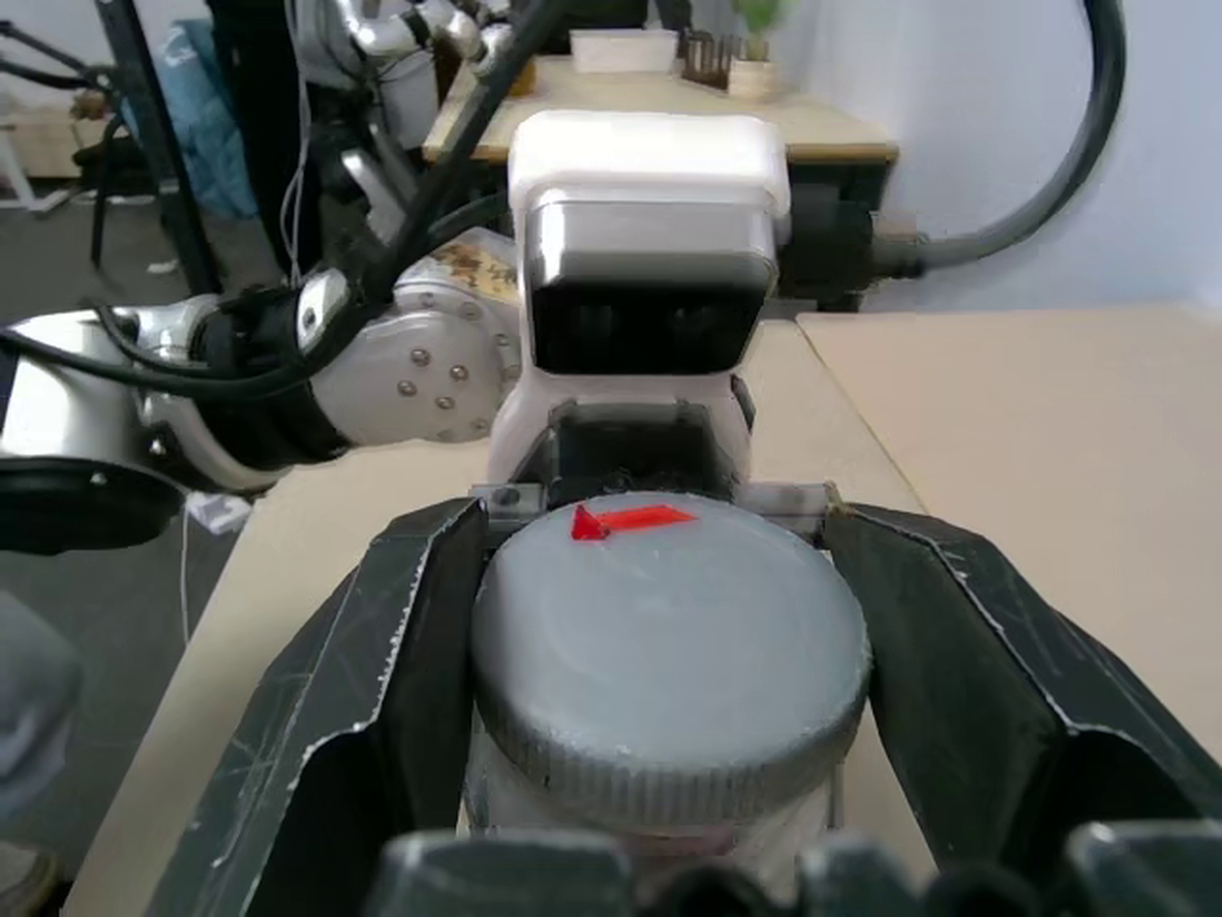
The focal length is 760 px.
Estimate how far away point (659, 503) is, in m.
0.103
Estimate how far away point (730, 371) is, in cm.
14.2
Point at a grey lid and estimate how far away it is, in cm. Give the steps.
Position in the image: (673, 673)
Opposite edges: (474, 660), (867, 660)
Span in pixels = 867 − 474 = 393 px
Physical span ≈ 4.2 cm
Depth = focal length × physical span / span in pixels = 760 × 4.2 / 393 = 8.1 cm
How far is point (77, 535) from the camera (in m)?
0.247
